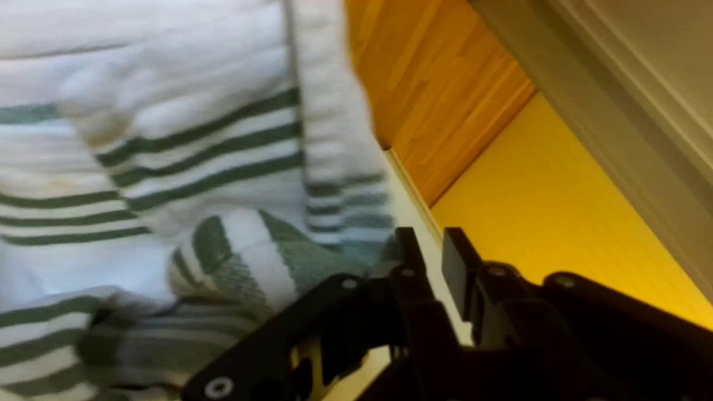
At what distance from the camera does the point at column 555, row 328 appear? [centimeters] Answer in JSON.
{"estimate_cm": 9.3}
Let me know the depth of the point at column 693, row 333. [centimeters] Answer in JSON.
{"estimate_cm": 9.8}
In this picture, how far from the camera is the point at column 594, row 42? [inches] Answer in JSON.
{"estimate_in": 50.1}
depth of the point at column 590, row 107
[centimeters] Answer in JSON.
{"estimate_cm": 132.0}
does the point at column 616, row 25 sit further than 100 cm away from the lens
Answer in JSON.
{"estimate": true}
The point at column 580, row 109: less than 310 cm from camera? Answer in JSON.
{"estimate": true}
